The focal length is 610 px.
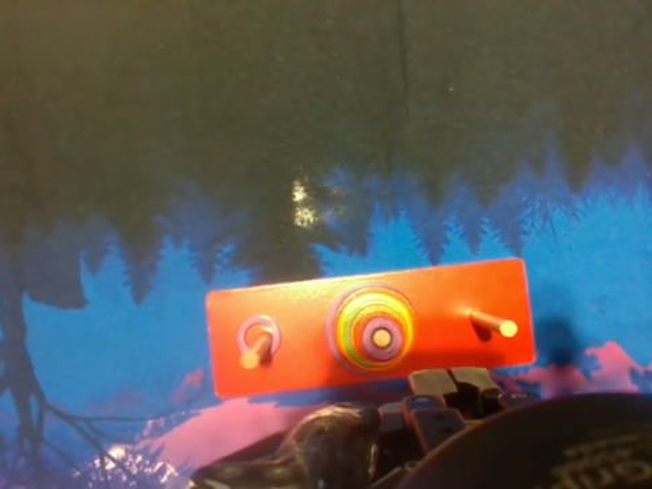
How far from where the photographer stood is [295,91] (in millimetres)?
355

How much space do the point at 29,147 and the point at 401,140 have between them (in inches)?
8.30

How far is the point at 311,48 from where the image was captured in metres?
0.35

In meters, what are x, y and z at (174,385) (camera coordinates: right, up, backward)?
(-0.085, -0.079, -0.348)

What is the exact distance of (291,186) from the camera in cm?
35.4

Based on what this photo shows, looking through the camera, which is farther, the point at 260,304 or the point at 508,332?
the point at 260,304

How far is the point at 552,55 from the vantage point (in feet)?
1.17

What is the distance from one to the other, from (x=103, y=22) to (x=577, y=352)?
0.33 m

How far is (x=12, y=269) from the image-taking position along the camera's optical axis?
0.35 meters

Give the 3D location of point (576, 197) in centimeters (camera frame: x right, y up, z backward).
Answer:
(14.5, 2.7, -35.3)

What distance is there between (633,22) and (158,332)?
0.33 meters

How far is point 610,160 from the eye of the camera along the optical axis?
0.35m

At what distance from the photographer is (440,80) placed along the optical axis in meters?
0.35

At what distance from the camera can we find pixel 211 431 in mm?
347

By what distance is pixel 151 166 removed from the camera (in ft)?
1.16

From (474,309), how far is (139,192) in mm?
201

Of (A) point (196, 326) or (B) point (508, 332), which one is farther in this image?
(A) point (196, 326)

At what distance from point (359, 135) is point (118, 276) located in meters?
0.16

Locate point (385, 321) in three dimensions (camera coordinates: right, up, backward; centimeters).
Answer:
(2.8, -3.6, -28.6)

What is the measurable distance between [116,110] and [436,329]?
0.22m
